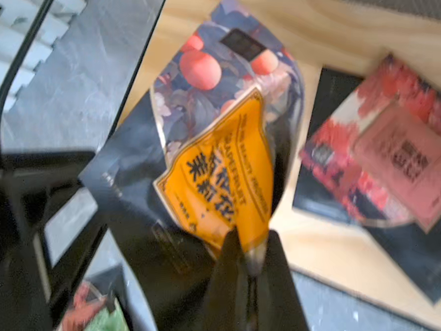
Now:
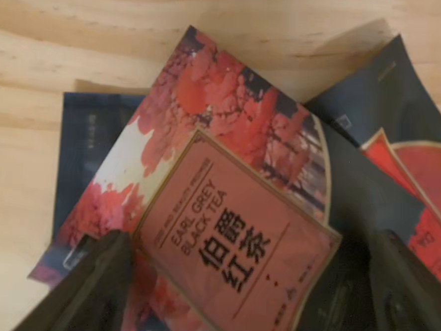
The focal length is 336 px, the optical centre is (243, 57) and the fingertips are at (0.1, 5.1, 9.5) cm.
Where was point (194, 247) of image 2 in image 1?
[388, 155]
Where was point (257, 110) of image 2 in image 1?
[424, 97]
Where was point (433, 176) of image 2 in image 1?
out of view
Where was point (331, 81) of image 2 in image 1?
out of view
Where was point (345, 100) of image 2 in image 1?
out of view
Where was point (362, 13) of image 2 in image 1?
out of view
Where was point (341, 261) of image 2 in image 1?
out of view
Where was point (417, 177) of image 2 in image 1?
out of view
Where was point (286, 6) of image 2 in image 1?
out of view
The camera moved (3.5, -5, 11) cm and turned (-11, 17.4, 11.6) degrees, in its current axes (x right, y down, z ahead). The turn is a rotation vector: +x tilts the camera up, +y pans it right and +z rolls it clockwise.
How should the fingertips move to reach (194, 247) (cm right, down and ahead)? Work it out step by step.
Match in image 1: (388, 155)
Lens distortion: small
Corrected for the turn = (388, 155) rotated by (11, -17.4, -11.6) degrees = (284, 65)
Shift in y = 65 − 247 = -182 px
Pixels from centre = 65 − 57 = 8 px
Depth = (focal length × move down − pixels from centre × move ahead) / shift = (336 × (-5) − 8 × 11) / (-182) = (-1680 − 88) / (-182) = -1768 / (-182) = 9.7 cm
Right of the camera ≈ -1.4 cm
Down from the camera ≈ 5.1 cm
Offset = (right, down, depth) − fingertips = (-1.4, 5.1, 9.7) − (0.1, 5.1, 9.5) = (-1.5, 0.0, 0.2) cm
Is that point where the fingertips would close? yes
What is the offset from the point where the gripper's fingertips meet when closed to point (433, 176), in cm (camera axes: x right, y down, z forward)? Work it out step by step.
Match in image 1: out of view, so can't triangulate
Estimated depth ≈ 9.7 cm
Right of the camera ≈ 5.5 cm
Down from the camera ≈ 3.2 cm
Offset = (right, down, depth) − fingertips = (5.5, 3.2, 9.7) − (0.1, 5.1, 9.5) = (5.4, -1.9, 0.2) cm
Is that point where the fingertips would close? no
